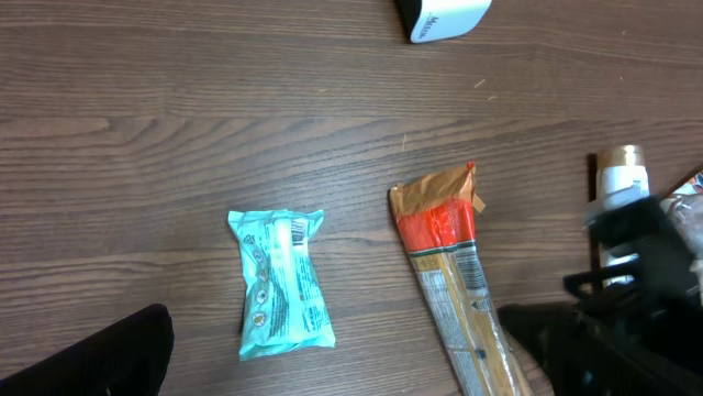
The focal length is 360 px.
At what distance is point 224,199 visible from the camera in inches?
13.21

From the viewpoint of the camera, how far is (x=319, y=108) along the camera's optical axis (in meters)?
0.371

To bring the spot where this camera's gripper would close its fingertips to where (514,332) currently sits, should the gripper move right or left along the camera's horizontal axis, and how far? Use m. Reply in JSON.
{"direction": "right", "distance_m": 0.132}

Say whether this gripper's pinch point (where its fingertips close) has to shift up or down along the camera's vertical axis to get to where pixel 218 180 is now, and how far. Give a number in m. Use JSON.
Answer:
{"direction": "up", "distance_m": 0.051}

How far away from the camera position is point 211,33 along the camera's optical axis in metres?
0.353

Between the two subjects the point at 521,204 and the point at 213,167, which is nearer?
the point at 213,167

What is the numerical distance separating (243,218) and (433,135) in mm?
223

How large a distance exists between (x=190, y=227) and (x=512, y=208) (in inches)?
13.66

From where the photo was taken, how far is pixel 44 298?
290mm

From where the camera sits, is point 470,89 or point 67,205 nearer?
point 67,205

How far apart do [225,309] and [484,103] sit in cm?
36.2

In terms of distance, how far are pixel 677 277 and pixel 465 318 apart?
16.5cm

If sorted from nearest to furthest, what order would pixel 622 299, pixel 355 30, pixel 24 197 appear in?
pixel 622 299 → pixel 24 197 → pixel 355 30

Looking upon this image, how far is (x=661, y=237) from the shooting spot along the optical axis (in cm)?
22.4

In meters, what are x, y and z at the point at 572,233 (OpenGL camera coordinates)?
(0.269, -0.042, -0.434)

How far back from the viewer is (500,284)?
39.9 cm

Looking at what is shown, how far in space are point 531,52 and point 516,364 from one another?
373mm

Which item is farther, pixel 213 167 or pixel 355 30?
pixel 355 30

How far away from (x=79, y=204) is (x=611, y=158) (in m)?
0.567

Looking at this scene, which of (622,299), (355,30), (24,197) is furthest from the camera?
(355,30)

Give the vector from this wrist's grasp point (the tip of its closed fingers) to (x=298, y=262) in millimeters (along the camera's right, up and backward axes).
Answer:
(-47, -22, -219)

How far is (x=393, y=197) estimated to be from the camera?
357mm

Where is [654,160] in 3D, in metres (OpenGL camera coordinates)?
(0.415, 0.054, -0.485)

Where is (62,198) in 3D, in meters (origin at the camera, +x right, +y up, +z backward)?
(-0.249, 0.001, -0.302)

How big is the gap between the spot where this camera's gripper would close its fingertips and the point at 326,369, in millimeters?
276

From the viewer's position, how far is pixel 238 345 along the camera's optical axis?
1.055 ft

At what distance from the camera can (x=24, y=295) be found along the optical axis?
0.287 metres
